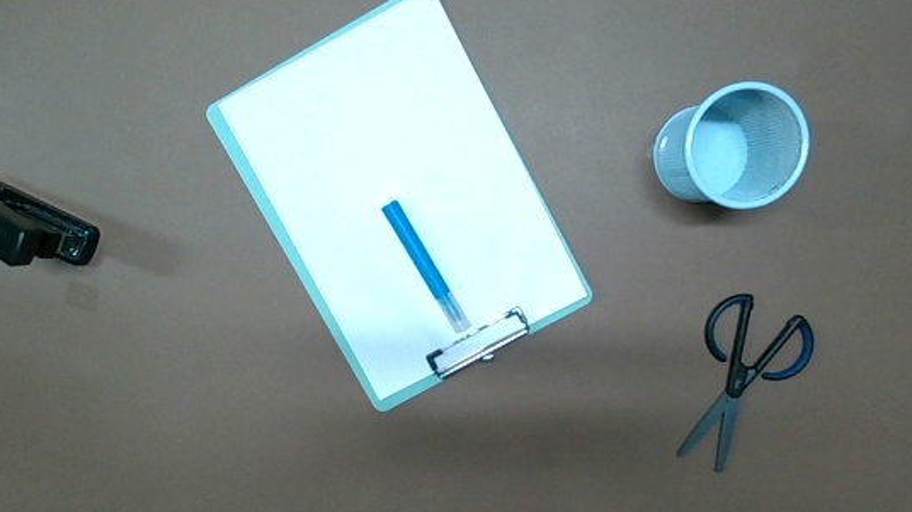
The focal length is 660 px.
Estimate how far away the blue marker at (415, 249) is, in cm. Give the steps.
Real size ≈ 12.8 cm
Edges: (389, 205), (464, 331)
Size in the image = √((464 - 389)² + (331 - 205)²) = 147 px
Distance = focal length · real size / size in the image = 660 · 12.8 / 147 = 57.5 cm
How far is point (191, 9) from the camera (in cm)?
56.0
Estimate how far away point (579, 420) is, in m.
0.600
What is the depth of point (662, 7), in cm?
55.3
